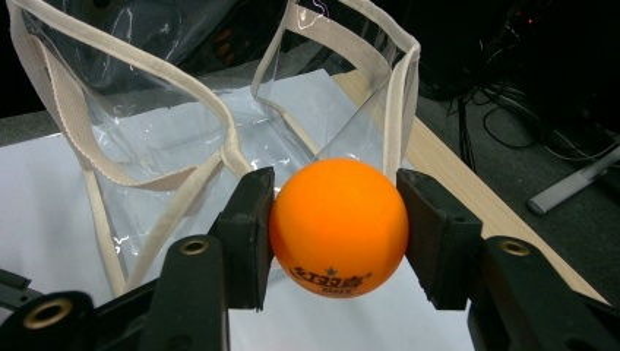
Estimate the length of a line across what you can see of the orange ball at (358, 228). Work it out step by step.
Physical size ≈ 3.7 cm
Endpoints: (271, 228), (407, 228)
Apparent size = 407 − 271 = 136 px
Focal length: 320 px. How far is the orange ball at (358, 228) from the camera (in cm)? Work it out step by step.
Distance from the camera = focal length × physical size ÷ apparent size = 320 × 3.7 ÷ 136 = 8.7 cm
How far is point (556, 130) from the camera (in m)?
1.490
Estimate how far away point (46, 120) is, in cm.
108.2
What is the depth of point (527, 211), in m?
1.218
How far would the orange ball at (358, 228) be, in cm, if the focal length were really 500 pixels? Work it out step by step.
Distance from the camera = focal length × physical size ÷ apparent size = 500 × 3.7 ÷ 136 = 13.6 cm
